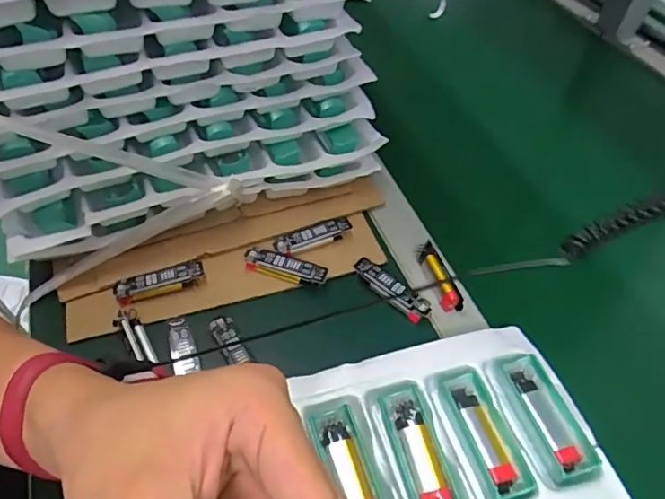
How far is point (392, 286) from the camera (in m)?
0.424
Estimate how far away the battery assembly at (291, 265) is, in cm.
44.2
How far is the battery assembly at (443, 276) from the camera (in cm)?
44.0
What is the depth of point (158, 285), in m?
0.414
